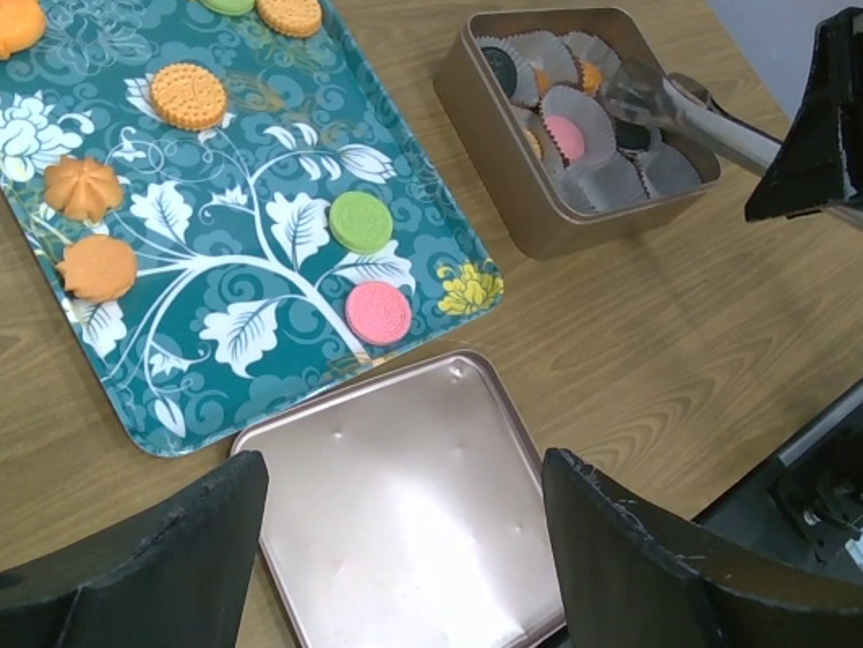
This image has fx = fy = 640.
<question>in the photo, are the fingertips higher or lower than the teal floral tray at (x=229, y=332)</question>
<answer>In the photo, the fingertips appear lower than the teal floral tray at (x=229, y=332).</answer>
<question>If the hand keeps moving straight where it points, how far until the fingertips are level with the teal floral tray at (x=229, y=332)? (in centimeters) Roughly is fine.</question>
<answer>That'd be 18 centimeters.</answer>
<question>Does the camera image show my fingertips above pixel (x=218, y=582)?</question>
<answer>Yes.</answer>
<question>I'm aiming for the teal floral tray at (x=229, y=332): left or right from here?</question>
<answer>From what I can see, left.</answer>
